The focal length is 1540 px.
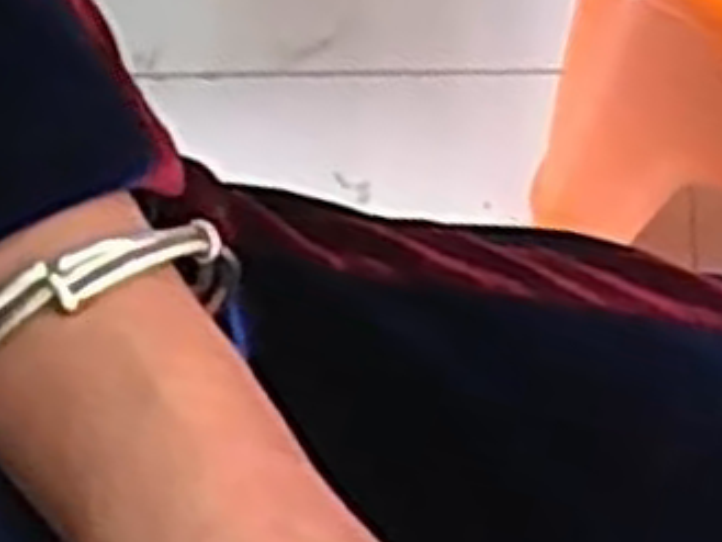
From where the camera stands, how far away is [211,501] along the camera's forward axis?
11.41 inches

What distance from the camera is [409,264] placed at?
38.2 centimetres

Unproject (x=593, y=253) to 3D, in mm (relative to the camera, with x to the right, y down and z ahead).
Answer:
(59, -4, 390)

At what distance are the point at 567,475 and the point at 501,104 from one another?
1.729 feet

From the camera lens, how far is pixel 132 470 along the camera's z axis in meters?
0.291

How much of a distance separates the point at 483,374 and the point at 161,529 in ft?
0.328

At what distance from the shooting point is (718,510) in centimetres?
33.8

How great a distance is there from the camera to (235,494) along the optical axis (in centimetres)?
29.2

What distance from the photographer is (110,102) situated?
0.343m

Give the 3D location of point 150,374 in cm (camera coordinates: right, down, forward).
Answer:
(-3.8, 1.9, 30.0)

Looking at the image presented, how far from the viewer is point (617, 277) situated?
1.237ft

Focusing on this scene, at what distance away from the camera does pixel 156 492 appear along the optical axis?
0.290 metres

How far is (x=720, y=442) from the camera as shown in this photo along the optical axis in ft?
1.117

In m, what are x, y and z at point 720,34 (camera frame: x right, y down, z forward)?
(0.121, -0.081, 0.509)
